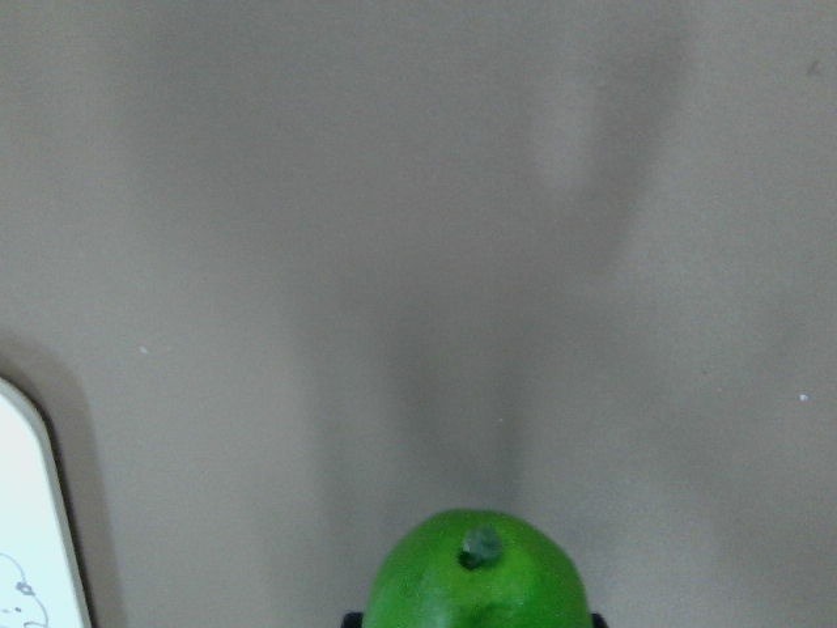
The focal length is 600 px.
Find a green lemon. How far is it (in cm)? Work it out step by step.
Location: (472, 568)
Opposite edges: (381, 568), (574, 568)
Size in the image = 574 - 381 = 193 px
Physical size ≈ 4.7 cm
Distance = focal length * physical size / size in the image = 600 * 4.7 / 193 = 14.6 cm
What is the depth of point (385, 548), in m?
0.26
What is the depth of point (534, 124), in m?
0.18
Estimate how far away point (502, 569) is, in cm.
13.5
